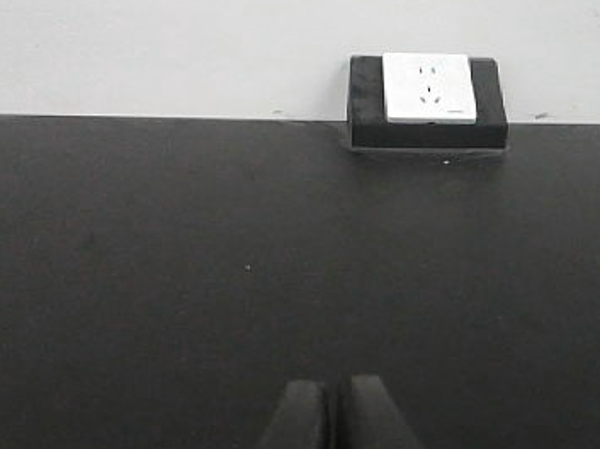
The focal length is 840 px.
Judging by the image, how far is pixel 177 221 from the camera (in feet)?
2.005

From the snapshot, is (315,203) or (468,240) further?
(315,203)

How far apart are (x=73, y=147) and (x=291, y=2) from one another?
0.815 ft

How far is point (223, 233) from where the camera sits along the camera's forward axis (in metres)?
0.593

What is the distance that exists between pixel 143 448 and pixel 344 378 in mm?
107

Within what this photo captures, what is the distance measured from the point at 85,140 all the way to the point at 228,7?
187 mm

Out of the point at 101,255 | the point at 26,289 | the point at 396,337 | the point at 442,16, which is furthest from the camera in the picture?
the point at 442,16

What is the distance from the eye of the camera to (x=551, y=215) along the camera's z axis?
63.0 centimetres

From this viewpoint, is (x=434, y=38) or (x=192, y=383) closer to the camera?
(x=192, y=383)

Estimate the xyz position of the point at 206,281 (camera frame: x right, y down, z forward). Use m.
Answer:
(-0.058, 0.036, 0.526)

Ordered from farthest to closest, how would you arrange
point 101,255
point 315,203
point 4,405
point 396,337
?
point 315,203 → point 101,255 → point 396,337 → point 4,405

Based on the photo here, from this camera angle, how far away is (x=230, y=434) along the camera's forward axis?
1.267 ft

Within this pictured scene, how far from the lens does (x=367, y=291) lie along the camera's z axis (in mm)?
515

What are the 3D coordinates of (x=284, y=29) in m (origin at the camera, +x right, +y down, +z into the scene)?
(-0.015, -0.191, 0.822)

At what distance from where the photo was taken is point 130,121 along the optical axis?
835 mm

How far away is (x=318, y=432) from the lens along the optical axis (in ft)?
0.326

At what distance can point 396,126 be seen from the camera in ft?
2.517

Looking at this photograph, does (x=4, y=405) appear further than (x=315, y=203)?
No

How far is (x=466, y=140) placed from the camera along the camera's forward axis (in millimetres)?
770

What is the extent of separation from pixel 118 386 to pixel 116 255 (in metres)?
0.154

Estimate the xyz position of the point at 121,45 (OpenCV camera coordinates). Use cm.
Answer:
(-17.4, -17.6, 82.8)

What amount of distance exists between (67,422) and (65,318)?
0.099 metres

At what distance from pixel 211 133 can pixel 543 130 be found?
0.330 m
